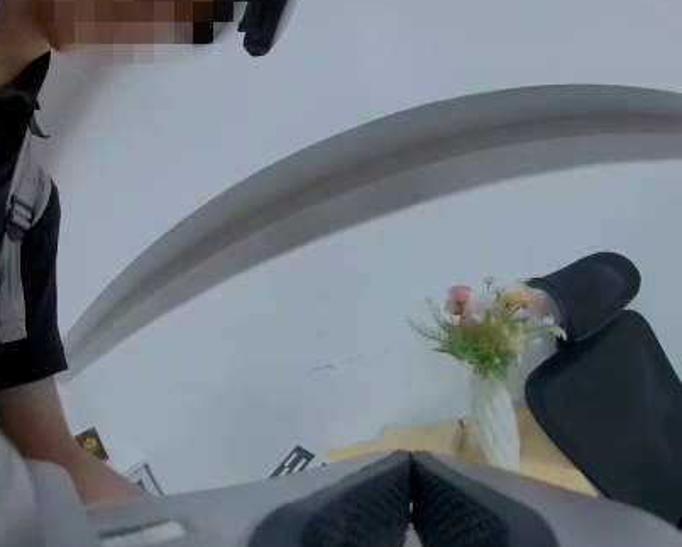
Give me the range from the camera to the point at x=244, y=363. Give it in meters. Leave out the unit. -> 0.816
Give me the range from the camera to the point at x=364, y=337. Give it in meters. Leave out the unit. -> 0.677
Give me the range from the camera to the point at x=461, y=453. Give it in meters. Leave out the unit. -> 0.419
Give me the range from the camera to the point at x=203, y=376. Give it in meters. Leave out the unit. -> 0.882
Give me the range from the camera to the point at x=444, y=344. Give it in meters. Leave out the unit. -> 0.355
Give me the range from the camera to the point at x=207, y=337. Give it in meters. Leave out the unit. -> 0.878
